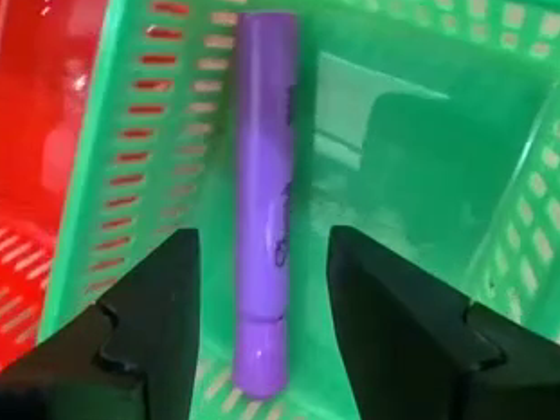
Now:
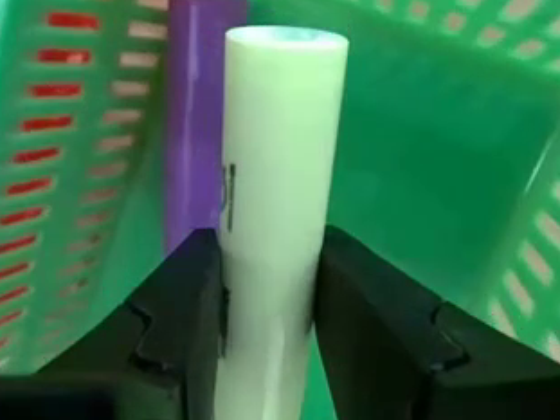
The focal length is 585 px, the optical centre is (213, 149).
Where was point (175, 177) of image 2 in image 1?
[242, 153]
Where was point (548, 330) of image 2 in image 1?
[523, 256]
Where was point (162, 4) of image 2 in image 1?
[231, 20]
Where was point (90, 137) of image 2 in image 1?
[178, 123]
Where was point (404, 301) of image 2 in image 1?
on the gripper
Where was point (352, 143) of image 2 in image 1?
[383, 124]
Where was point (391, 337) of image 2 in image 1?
on the gripper
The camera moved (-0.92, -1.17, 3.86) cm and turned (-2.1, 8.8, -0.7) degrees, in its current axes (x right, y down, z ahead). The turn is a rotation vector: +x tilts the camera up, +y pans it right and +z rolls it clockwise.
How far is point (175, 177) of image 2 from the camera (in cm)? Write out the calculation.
In image 1: (242, 153)
Lens distortion: small
With the camera's turn undone = (242, 153) rotated by (2.1, -8.8, 0.7) degrees = (152, 131)
Parallax in y = 131 - 177 = -46 px
Pixels from centre = 131 - 149 = -18 px
Depth = (focal length × move down - pixels from centre × move ahead) / parallax = (585 × (-1.17) - (-18) × 3.86) / (-46) = (-684.45 - (-69.48)) / (-46) = -614.97 / (-46) = 13.4 cm
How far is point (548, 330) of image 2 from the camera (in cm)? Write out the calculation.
In image 1: (523, 256)
Lens distortion: small
With the camera's turn undone = (523, 256) rotated by (2.1, -8.8, 0.7) degrees = (413, 231)
Parallax in x = 413 - 548 = -135 px
Pixels from centre = 413 - 213 = 200 px
Depth = (focal length × move right - pixels from centre × move ahead) / parallax = (585 × (-0.92) - 200 × 3.86) / (-135) = (-538.2 - 772) / (-135) = -1310.2 / (-135) = 9.7 cm
